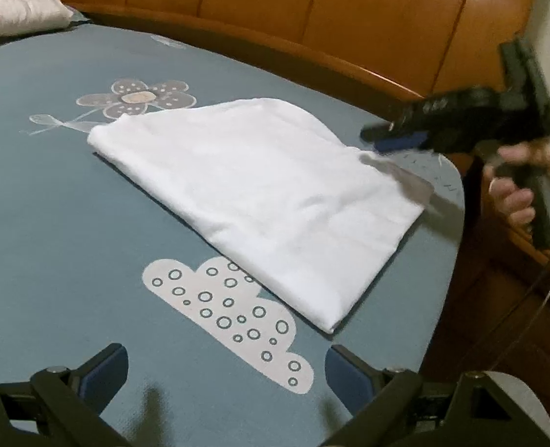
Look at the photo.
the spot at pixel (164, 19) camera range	29.0 in
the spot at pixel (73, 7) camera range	33.7 in
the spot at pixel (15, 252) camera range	8.2 in
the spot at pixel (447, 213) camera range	16.6 in
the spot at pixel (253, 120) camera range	15.3 in
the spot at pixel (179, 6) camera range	28.4 in
